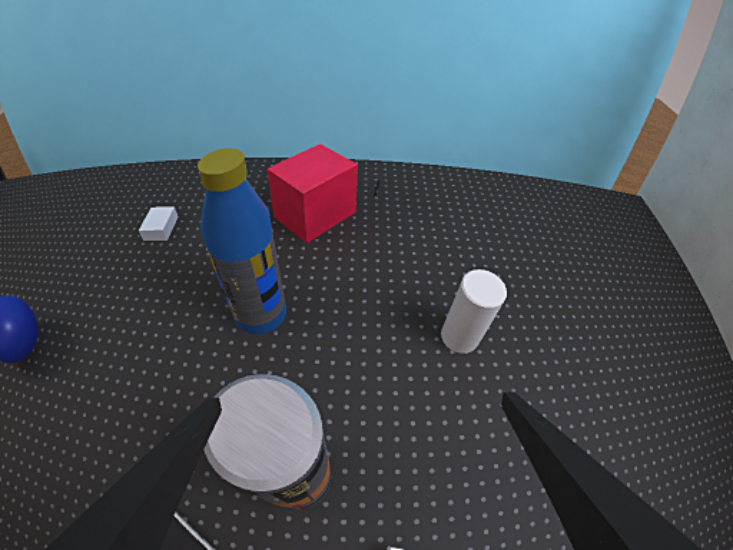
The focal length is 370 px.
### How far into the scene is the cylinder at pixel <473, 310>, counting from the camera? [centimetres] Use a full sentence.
The estimated depth of the cylinder at pixel <473, 310> from the camera is 26.8 cm.

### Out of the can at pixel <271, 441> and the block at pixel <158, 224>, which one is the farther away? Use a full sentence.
Looking at the can at pixel <271, 441> and the block at pixel <158, 224>, the one further back is the block.

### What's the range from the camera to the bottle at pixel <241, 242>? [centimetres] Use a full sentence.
The bottle at pixel <241, 242> lies at roughly 23.2 cm from the camera.

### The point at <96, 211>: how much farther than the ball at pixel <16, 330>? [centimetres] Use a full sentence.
The distance from the camera to the point at <96, 211> exceeds that to the ball at pixel <16, 330> by 17.8 cm.

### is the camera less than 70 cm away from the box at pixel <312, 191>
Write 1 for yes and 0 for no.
1

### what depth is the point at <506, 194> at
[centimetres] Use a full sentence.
The point at <506, 194> appears at a camera distance of 47.7 cm.

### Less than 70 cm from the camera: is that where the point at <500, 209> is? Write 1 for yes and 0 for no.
1

